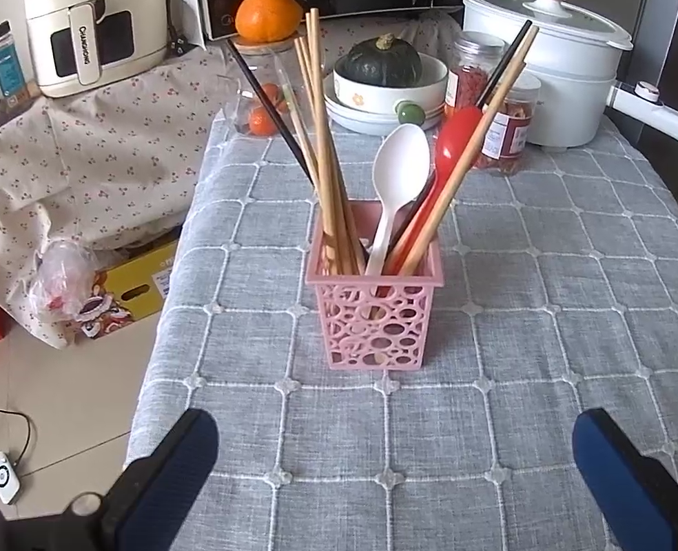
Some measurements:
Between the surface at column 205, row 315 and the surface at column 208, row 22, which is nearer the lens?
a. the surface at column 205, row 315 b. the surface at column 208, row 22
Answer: a
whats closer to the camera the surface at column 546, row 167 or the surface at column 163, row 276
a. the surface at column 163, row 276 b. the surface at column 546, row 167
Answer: b
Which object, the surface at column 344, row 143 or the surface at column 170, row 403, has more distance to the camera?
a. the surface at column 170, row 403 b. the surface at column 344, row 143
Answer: b
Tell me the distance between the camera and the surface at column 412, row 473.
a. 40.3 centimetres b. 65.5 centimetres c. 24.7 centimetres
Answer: c
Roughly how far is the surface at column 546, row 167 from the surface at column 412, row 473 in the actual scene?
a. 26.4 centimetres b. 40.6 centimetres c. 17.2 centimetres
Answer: b
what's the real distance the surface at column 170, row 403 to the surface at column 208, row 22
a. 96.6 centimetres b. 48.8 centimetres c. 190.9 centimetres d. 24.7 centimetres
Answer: b
